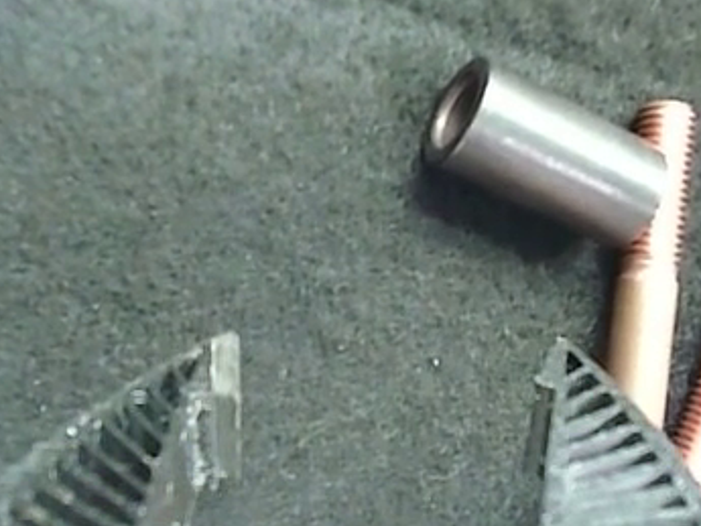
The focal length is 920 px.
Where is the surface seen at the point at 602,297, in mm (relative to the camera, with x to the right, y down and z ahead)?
(43, 6, 160)

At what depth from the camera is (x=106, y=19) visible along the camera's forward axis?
0.448ft

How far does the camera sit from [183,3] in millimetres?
140

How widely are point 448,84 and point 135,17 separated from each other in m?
0.051

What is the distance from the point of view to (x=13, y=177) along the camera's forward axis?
133mm

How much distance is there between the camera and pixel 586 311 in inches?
6.28

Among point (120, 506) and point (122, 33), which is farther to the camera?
point (122, 33)

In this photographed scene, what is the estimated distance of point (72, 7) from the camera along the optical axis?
0.135 metres

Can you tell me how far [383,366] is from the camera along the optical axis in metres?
0.148

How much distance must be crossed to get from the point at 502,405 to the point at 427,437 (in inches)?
0.56

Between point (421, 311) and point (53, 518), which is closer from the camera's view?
point (53, 518)

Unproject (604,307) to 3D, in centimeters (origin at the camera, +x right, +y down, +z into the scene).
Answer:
(4.3, 0.8, 16.0)

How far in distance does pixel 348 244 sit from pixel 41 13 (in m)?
0.058

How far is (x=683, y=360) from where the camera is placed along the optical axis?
0.164m

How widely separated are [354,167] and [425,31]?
0.085ft

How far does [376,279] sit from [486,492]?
0.040 meters

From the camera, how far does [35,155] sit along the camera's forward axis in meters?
0.134

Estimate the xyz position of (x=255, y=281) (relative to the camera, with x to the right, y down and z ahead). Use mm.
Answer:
(-15, 3, 143)

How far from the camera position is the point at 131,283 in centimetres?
13.8

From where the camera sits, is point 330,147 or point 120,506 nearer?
point 120,506
